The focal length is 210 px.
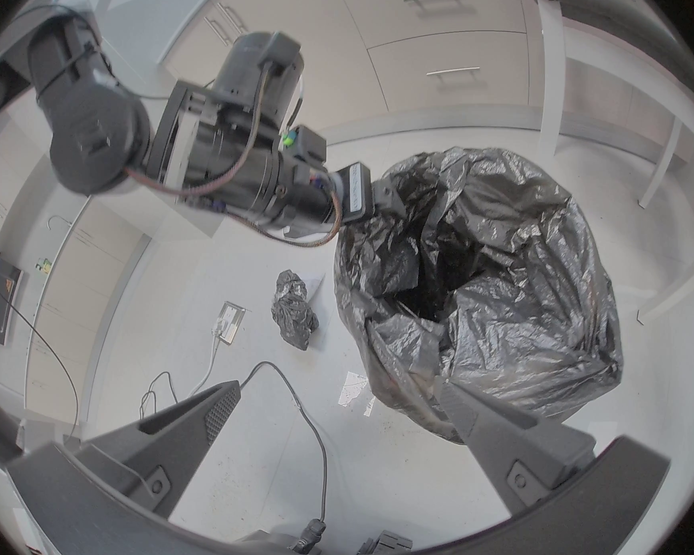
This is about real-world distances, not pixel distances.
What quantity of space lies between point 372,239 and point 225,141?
0.462 feet

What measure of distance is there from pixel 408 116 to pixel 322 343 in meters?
0.785

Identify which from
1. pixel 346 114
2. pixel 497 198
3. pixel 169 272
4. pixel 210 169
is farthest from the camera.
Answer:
pixel 169 272

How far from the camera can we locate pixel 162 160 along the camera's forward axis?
0.237 feet

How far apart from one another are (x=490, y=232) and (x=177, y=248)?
148.3 cm

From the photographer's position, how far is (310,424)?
0.349 metres

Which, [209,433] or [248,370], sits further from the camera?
[248,370]

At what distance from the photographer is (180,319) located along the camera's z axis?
689 millimetres

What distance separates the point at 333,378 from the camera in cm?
38.4

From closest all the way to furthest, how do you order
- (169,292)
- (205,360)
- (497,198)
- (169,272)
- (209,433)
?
(209,433) < (497,198) < (205,360) < (169,292) < (169,272)

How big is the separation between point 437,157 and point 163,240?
6.184ft

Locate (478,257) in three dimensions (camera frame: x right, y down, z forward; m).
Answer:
(0.145, -0.022, 0.206)

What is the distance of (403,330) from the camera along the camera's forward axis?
122 millimetres

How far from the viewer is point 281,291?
0.433 m

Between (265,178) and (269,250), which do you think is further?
(269,250)

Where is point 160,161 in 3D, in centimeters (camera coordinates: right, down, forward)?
(-9.3, -5.9, 7.2)

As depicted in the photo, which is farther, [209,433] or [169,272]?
[169,272]

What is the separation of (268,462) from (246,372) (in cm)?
22.4

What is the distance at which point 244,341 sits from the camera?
1.673ft

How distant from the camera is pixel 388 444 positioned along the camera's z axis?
293 millimetres

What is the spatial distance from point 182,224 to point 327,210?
104.7 centimetres

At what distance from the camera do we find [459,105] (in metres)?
0.495

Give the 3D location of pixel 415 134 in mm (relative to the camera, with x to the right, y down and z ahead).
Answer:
(260, -526, 656)
